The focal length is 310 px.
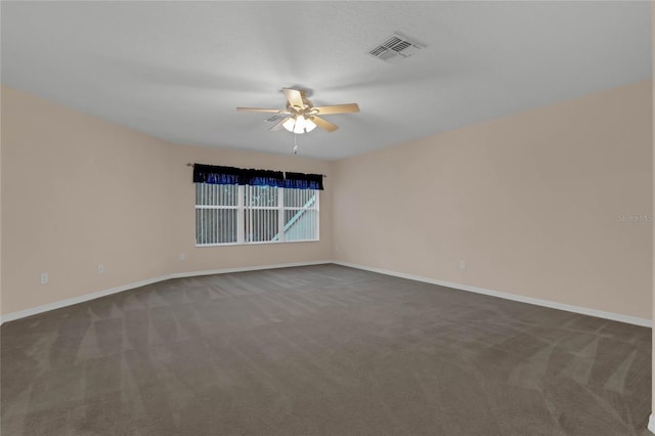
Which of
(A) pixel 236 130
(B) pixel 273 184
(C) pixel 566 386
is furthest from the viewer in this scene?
(B) pixel 273 184

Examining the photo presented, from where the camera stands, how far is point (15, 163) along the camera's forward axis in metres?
3.49

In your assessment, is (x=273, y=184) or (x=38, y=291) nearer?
(x=38, y=291)

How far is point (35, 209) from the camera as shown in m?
3.67

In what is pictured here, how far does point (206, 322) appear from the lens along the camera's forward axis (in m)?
3.36

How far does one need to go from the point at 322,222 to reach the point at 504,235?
4.24 metres

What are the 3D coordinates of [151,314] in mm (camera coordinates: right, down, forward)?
(-2070, 1141, 3629)

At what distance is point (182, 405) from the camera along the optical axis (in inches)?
73.6

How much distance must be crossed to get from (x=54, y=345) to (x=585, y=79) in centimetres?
578

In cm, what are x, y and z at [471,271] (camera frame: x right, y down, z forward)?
(225, 84, 481)

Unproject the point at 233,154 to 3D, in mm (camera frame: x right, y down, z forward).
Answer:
(-1981, -1353, 6508)

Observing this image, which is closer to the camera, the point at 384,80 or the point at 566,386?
the point at 566,386

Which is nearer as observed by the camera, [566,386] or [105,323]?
[566,386]

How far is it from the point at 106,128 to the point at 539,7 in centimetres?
536

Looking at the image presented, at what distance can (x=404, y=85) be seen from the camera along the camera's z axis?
3354mm

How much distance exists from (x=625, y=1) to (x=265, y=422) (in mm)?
3497

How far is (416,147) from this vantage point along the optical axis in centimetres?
571

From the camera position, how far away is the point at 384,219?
6.39 metres

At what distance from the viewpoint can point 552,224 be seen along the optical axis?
3.93 m

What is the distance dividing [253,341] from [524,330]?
8.86ft

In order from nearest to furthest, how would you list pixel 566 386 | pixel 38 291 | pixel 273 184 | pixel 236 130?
1. pixel 566 386
2. pixel 38 291
3. pixel 236 130
4. pixel 273 184

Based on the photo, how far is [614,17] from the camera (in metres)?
2.22

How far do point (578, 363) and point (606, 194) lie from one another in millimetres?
2164
